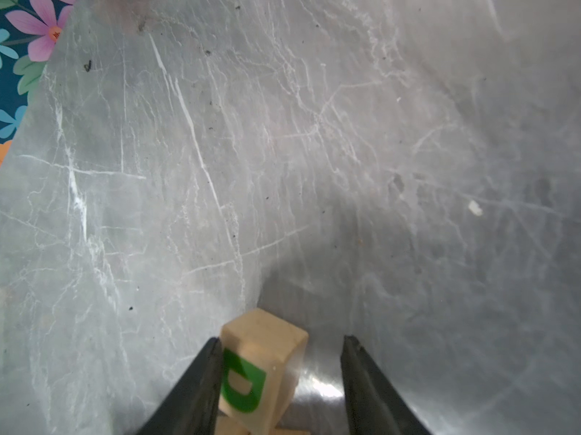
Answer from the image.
The block near 263,343: how do the jaws need to move on all three axes to get there? (Unit: cm) Use signs: + is left and up and forward. -> (0.5, 0.6, -0.2)
